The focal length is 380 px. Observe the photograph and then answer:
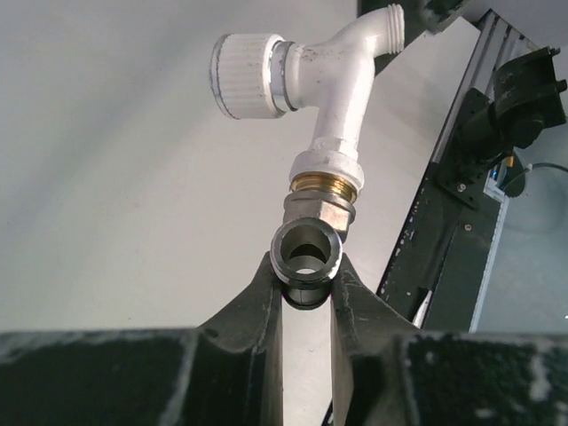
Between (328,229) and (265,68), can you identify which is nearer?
(328,229)

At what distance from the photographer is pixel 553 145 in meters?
0.590

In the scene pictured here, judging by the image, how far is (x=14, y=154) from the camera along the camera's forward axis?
362 millimetres

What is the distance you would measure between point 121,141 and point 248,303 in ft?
1.144

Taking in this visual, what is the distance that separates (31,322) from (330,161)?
310 mm

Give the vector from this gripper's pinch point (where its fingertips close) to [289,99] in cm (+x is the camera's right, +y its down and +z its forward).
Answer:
(-0.8, -6.7, 1.6)

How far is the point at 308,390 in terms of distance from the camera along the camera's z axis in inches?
3.67

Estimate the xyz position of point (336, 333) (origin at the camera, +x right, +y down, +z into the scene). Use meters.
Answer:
(0.010, 0.023, 0.072)

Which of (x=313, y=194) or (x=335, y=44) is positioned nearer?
(x=313, y=194)

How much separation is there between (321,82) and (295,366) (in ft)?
0.412

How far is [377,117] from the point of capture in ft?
1.643

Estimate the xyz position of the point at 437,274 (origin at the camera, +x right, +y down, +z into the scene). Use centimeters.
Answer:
(18.4, 7.4, 44.3)

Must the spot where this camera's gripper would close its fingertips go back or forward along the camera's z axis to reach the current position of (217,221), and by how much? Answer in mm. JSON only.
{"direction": "forward", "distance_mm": 244}

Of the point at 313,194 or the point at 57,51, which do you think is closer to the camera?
the point at 313,194

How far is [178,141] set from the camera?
16.15 inches

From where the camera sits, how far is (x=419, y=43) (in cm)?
57.5

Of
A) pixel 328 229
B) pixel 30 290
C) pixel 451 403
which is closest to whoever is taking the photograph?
pixel 451 403

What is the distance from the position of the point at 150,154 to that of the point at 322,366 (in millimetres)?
386

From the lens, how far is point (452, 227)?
18.57 inches

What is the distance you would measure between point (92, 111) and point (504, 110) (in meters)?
0.439

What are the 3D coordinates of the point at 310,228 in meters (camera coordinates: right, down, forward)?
(0.008, 0.004, 0.109)

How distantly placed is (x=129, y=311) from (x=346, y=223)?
0.279 metres

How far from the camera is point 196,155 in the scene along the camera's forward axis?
41.1cm

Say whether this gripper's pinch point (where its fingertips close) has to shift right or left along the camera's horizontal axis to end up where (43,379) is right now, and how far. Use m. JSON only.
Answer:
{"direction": "left", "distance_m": 0.031}

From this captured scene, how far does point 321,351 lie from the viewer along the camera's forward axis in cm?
4.1

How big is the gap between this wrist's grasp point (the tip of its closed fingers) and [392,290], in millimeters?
302

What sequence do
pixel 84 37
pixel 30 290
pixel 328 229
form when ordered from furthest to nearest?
pixel 84 37 → pixel 30 290 → pixel 328 229
